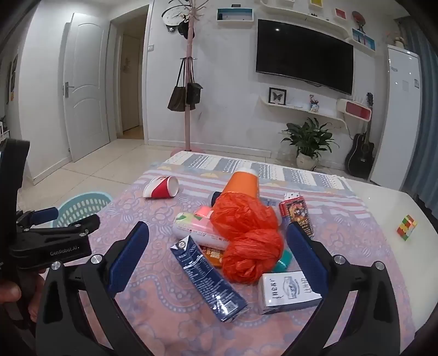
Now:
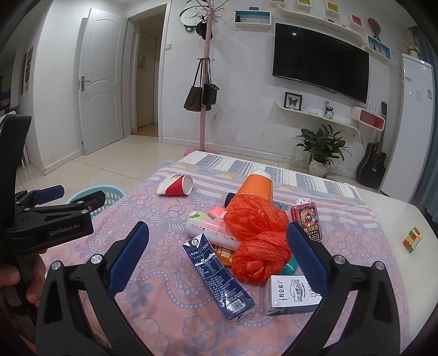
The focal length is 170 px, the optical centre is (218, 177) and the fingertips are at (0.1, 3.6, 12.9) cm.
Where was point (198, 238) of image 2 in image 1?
[185, 240]
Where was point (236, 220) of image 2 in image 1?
[222, 220]
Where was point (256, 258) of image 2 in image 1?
[245, 257]
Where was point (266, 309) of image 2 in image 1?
[260, 308]
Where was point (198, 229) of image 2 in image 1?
[186, 231]
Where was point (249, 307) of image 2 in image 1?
[242, 308]
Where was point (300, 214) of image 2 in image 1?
[288, 209]
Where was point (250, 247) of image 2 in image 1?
[238, 246]
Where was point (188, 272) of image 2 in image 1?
[178, 275]
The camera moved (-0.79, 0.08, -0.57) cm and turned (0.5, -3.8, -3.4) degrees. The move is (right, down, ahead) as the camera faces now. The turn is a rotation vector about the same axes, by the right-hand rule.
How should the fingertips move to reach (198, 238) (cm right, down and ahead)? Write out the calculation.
In image 1: (185, 240)
Lens distortion: small
Corrected for the turn = (185, 240) rotated by (-0.5, 3.8, 3.4) degrees = (193, 239)
Disparity in x = 193 − 198 = -5 px, too small to triangulate
Depth by eye ≈ 23.7 cm
Right of the camera ≈ -2.9 cm
Down from the camera ≈ 8.9 cm
From the fingertips = (right, down, depth) − fingertips = (-2.9, 8.9, 23.7) − (0.1, 3.6, 12.9) = (-3.0, 5.3, 10.8) cm
If I closed now, would that point be between the fingertips? no
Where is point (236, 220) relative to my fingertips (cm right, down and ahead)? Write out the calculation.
In image 1: (222, 220)
Lens distortion: small
Corrected for the turn = (222, 220) rotated by (-0.5, 3.8, 3.4) degrees = (231, 222)
Disparity in x = 231 − 236 = -5 px, too small to triangulate
Depth by eye ≈ 25.3 cm
Right of the camera = (x − centre x) × depth / focal length = (236 − 218) × 25.3 / 170 = 2.7 cm
Down from the camera = (y − centre y) × depth / focal length = (220 − 177) × 25.3 / 170 = 6.4 cm
From the fingertips = (right, down, depth) − fingertips = (2.7, 6.4, 25.3) − (0.1, 3.6, 12.9) = (2.6, 2.8, 12.4) cm
If I closed now, would that point be between the fingertips? no
